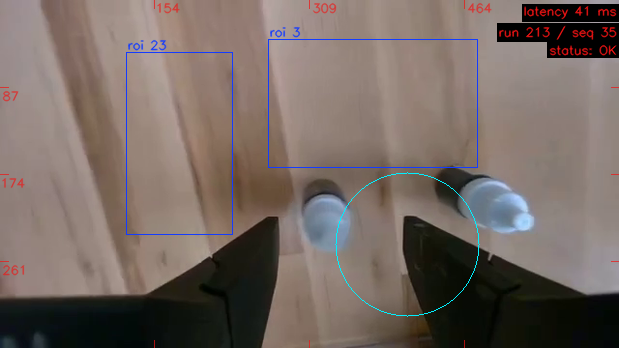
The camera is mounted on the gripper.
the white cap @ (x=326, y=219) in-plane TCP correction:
6 millimetres to the left / 4 millimetres up
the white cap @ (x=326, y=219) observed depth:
107 millimetres
